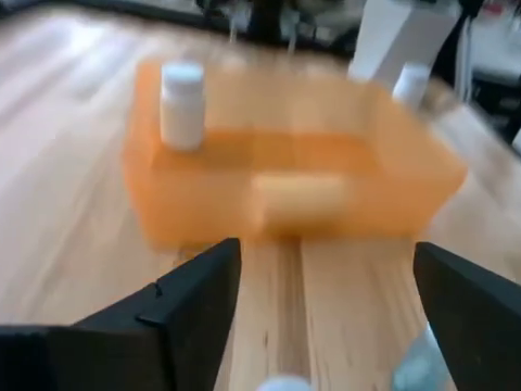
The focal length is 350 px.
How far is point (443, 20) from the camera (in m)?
0.475
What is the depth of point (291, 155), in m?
0.370
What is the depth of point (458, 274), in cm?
8.4
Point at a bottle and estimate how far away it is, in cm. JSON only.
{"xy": [181, 74], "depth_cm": 29.7}
